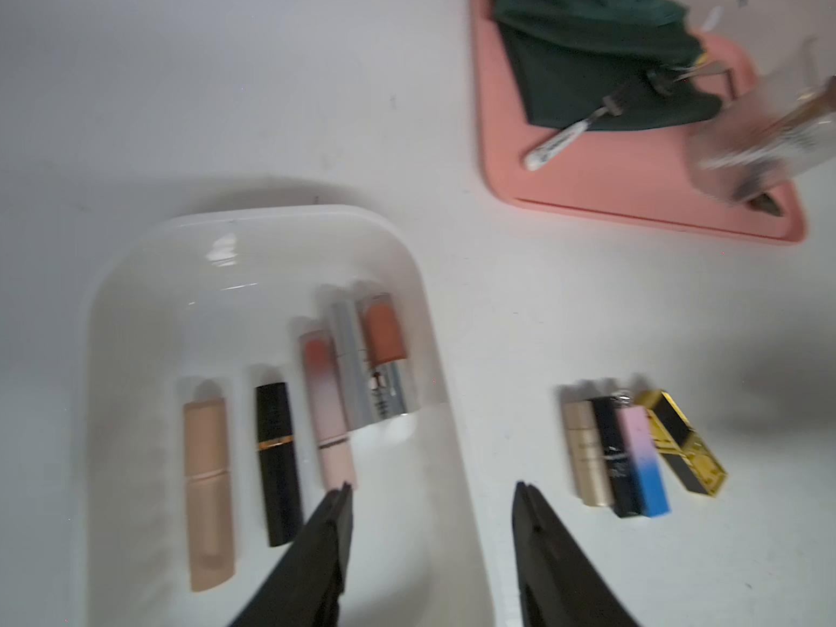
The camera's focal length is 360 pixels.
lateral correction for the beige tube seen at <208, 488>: Left.
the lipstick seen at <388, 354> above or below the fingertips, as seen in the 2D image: Above.
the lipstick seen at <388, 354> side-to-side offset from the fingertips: Left 29 millimeters.
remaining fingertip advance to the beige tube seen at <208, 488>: 63 millimeters.
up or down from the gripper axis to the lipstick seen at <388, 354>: Down.
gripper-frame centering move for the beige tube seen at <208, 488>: Left 116 millimeters, down 80 millimeters.
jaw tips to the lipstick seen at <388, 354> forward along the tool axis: 128 millimeters.
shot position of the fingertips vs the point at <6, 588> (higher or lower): Higher.
